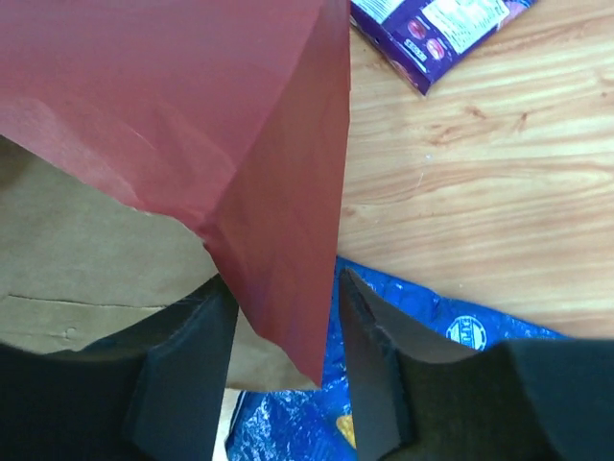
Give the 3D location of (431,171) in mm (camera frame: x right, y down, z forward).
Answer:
(108, -48, 317)

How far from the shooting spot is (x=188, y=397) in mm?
85

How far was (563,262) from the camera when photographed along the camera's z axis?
0.290m

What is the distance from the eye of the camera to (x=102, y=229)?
11.10 inches

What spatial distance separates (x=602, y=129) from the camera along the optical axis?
30.7 cm

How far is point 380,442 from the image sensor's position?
0.076 m

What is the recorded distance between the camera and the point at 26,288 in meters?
0.257

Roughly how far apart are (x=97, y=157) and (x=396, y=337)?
9.3 centimetres

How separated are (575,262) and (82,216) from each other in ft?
1.272

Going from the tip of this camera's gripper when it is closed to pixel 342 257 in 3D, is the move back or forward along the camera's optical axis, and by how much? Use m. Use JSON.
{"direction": "forward", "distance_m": 0.144}

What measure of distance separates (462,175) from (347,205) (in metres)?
0.100

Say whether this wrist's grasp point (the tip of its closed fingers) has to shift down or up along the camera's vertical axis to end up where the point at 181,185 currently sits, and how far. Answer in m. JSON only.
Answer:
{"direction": "up", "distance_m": 0.032}

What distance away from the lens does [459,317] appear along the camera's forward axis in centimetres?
27.2

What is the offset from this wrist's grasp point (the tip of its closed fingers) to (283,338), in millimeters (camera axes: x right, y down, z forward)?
(-2, 28, 10)

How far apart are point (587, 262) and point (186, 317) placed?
31.8 cm

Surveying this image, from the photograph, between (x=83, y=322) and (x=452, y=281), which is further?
(x=452, y=281)

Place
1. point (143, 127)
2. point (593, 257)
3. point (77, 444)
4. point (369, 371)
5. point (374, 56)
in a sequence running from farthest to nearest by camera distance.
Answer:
1. point (374, 56)
2. point (593, 257)
3. point (143, 127)
4. point (369, 371)
5. point (77, 444)

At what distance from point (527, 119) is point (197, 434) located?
0.344 metres

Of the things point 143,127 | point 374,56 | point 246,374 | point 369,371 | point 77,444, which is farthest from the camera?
point 374,56

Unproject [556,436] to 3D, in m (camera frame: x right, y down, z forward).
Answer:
(0.020, 0.016, 0.029)

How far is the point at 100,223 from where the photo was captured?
284 mm

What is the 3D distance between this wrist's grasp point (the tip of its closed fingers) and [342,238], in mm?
171

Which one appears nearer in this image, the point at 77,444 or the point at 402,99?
the point at 77,444

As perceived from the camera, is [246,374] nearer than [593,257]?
Yes

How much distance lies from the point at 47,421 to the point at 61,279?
10.24 inches

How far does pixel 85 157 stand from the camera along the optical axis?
105 mm

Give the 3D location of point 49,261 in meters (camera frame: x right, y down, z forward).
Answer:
(-0.186, 0.024, 0.269)
